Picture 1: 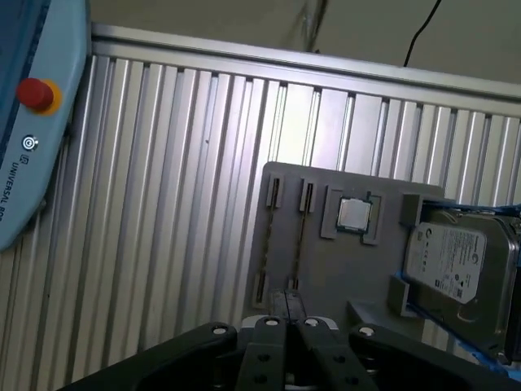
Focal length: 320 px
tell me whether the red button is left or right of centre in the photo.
left
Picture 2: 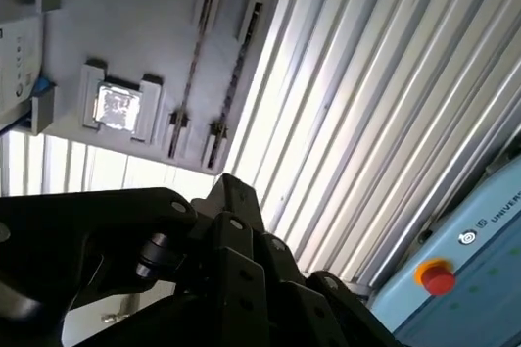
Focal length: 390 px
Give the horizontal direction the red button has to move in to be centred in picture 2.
left
